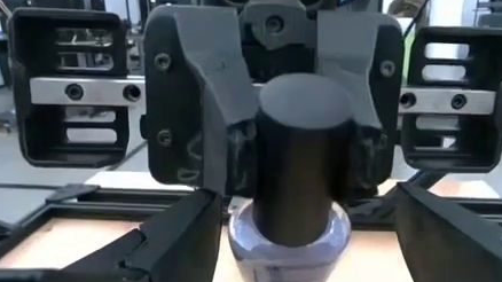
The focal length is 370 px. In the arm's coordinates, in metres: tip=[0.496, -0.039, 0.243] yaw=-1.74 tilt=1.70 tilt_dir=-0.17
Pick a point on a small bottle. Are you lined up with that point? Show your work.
Small bottle: pixel (288, 227)
Going straight down, the gripper lands at: (306, 194)
Error right in the image ≈ -0.007 m
Error up in the image ≈ -0.039 m
Image right, in the arm's axes = (cos(yaw), sin(yaw)) = (cos(-1.74), sin(-1.74)) = (-0.168, -0.986)
Image up, in the arm's axes = (-sin(yaw), cos(yaw)) = (0.986, -0.168)
Move = error right × image right + error up × image up = -0.007 × (-0.168, -0.986) + (-0.039) × (0.986, -0.168) = (-0.037, 0.013) m
Goal = tip + move = (0.496, -0.039) + (-0.037, 0.013) = (0.459, -0.026) m
Length of the move = √((-0.037)² + 0.013²) = 0.039 m
Lined up (within 0.02 m)? 0.039 ≥ 0.02, so no
